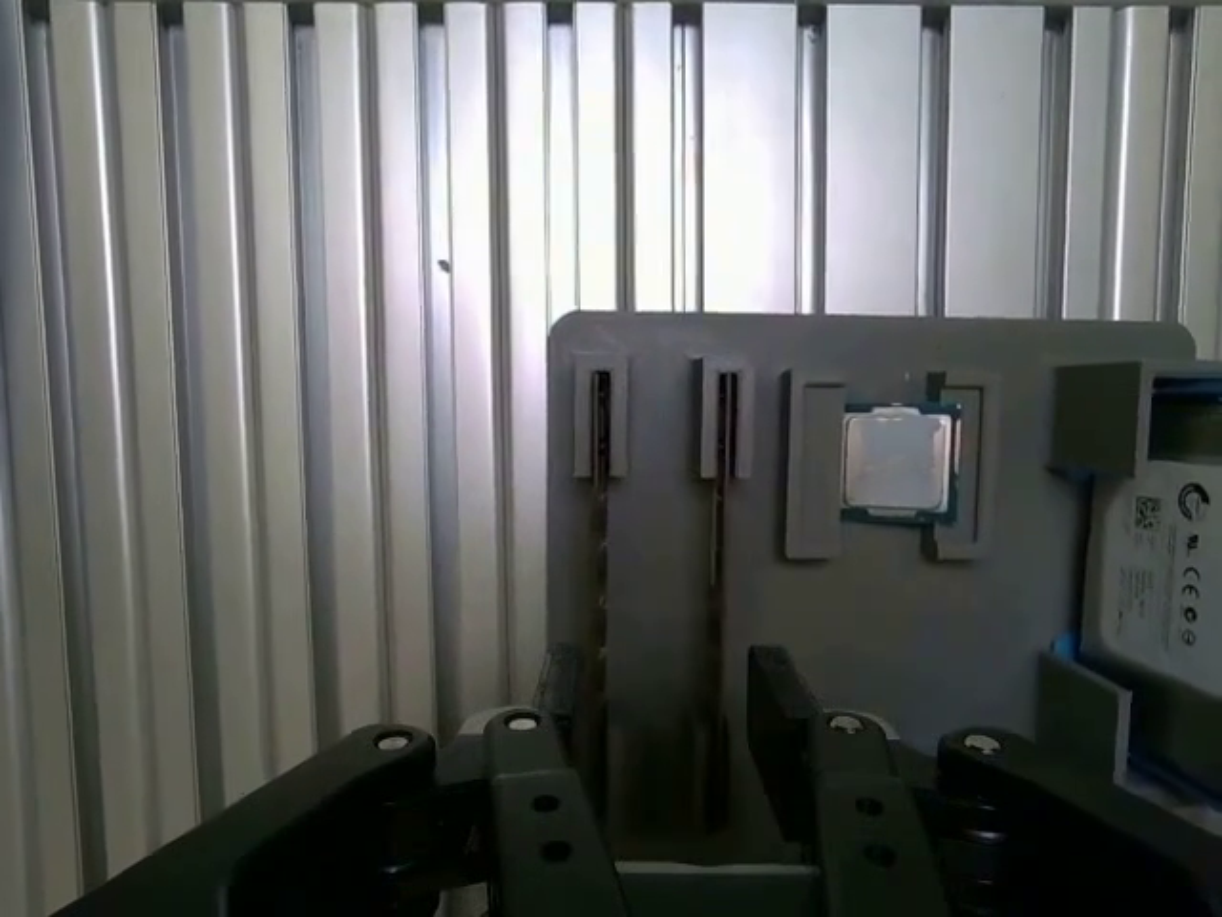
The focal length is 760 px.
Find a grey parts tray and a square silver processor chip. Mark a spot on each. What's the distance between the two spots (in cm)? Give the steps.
Grey parts tray: pixel (919, 625), depth ≈ 24.1 cm
Square silver processor chip: pixel (902, 447), depth ≈ 22.8 cm
Offset across the image ≈ 5.8 cm
Depth offset = 24.1 − 22.8 = 1.3 cm
Distance = √(offset across the image² + depth offset²) = √(5.8² + 1.3²) = 5.9 cm
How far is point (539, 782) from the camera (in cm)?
9.4
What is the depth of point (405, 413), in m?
0.241
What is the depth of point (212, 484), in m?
0.242
